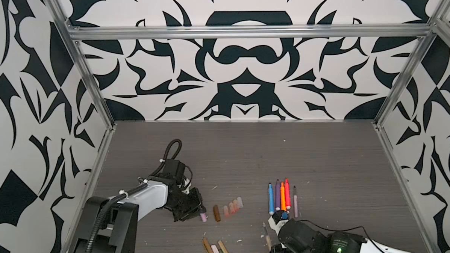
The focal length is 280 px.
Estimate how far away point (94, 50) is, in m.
1.01
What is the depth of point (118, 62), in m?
1.05
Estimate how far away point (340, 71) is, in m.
1.09
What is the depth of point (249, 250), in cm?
89.2
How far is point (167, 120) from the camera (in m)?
1.26
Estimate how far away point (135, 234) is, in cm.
52.3
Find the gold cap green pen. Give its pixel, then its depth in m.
(206, 245), 0.884 m
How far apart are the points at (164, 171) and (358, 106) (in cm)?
88.5
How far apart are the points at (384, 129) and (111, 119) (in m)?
1.21
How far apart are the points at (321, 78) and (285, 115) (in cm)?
22.2
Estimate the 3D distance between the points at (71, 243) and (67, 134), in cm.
62.3
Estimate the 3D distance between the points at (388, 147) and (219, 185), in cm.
74.3
